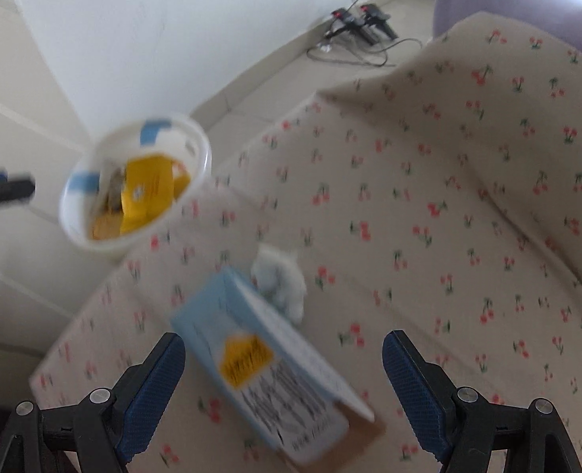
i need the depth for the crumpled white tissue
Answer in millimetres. approximately 152 millimeters
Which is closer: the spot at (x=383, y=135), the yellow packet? the spot at (x=383, y=135)
